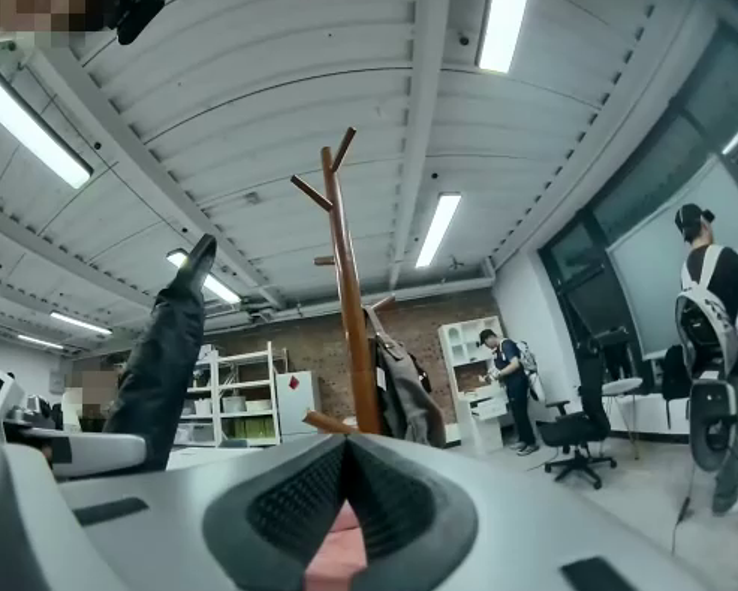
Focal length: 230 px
From where this photo was taken, how far away is point (328, 189)?
=> 1.4ft
Answer this for the image: the spot near (166, 356) closer to the camera than the coat rack near (348, 302)?
=> yes
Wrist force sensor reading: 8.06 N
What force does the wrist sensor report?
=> The wrist sensor reports a force of 8.06 N.
depth of point (139, 279)
=> 6.8ft
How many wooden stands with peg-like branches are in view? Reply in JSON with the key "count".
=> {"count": 1}
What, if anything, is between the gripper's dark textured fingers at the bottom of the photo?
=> Something pink is visible between the fingers, but it isn't clear whether they are gripping it.
What distance separates the spot near (166, 356) from point (139, 279)?
=> 11.0ft
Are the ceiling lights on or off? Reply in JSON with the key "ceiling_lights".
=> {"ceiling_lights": "on"}
